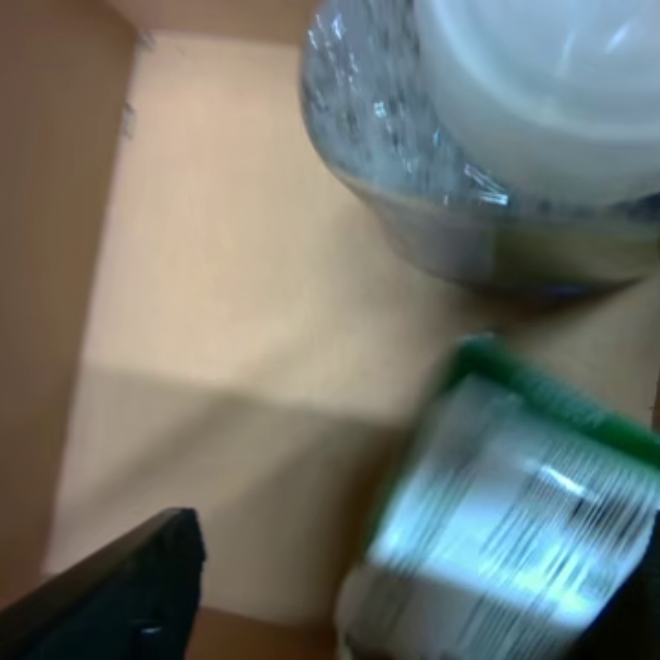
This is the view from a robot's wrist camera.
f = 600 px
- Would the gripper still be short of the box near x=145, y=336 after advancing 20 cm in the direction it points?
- no
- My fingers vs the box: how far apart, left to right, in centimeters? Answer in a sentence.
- To line the gripper up with the box, it needs to move 9.0 cm left.
